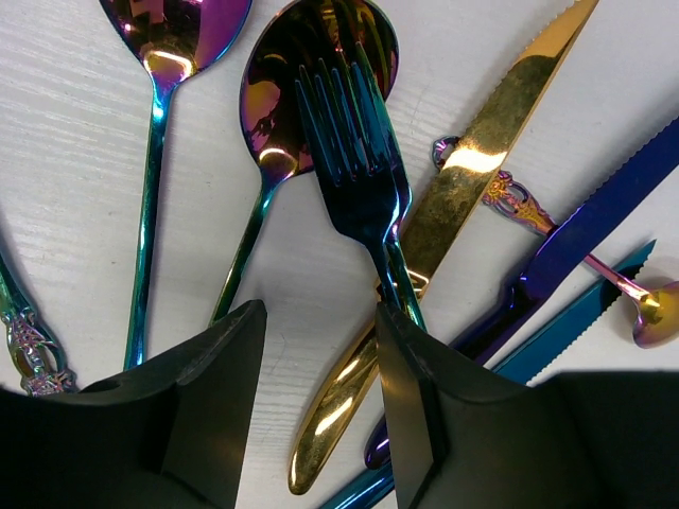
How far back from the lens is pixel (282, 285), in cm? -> 15
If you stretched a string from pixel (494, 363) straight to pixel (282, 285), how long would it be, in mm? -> 103
